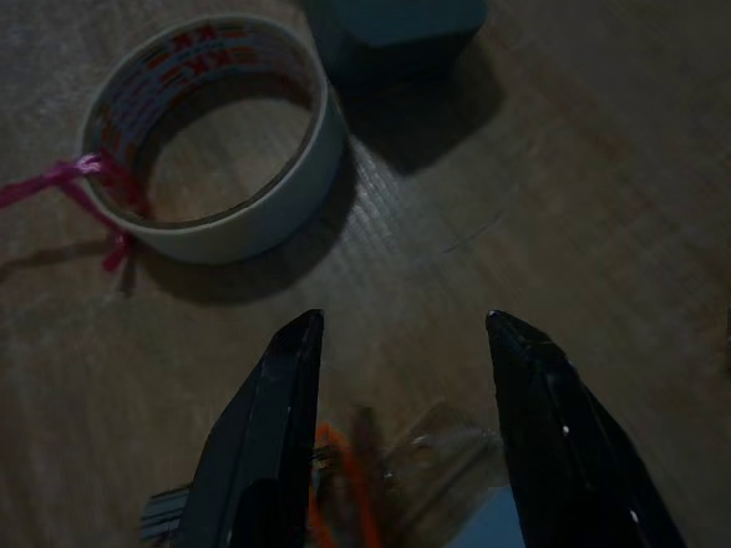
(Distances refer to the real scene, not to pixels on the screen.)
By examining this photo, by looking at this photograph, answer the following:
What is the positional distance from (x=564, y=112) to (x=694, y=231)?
57 mm

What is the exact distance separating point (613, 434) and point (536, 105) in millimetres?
132

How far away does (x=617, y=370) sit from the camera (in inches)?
5.50

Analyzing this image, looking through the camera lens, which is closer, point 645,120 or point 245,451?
point 245,451

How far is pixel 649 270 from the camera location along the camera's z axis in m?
0.148

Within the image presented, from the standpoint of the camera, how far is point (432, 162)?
17.1 centimetres

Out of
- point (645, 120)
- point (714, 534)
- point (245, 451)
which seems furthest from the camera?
point (645, 120)

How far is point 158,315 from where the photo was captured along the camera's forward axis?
16.2 centimetres

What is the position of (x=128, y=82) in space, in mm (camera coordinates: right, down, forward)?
(-82, -66, 170)

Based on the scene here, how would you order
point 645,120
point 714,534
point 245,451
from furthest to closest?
point 645,120
point 714,534
point 245,451

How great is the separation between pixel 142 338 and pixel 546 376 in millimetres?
129

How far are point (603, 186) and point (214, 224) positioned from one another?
0.122m

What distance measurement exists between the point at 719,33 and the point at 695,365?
12.1 cm

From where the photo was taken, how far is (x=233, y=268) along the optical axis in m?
0.165

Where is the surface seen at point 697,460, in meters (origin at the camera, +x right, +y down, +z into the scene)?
(0.087, 0.049, 0.129)

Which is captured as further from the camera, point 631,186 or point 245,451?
point 631,186

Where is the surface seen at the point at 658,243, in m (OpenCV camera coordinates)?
(0.089, -0.009, 0.150)

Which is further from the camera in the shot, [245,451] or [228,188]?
[228,188]

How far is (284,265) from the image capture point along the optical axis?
164mm

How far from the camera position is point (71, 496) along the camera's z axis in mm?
145

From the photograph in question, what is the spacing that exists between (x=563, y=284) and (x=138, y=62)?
15.8 cm

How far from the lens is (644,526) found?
0.213 ft

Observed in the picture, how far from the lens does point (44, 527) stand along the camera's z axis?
143 mm
